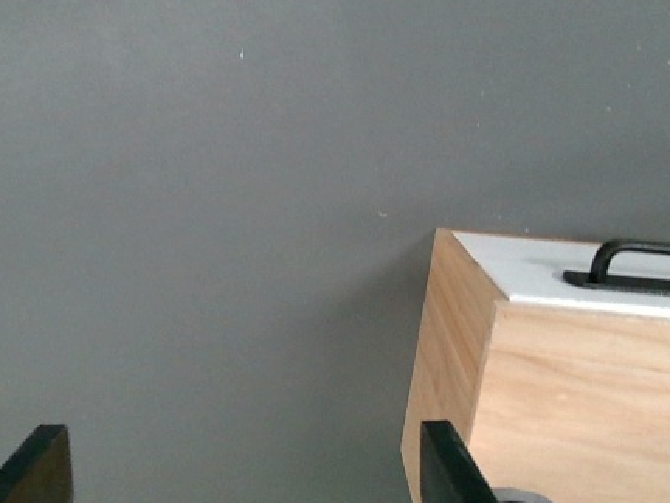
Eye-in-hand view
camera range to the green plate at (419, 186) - no green plate in view
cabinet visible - yes
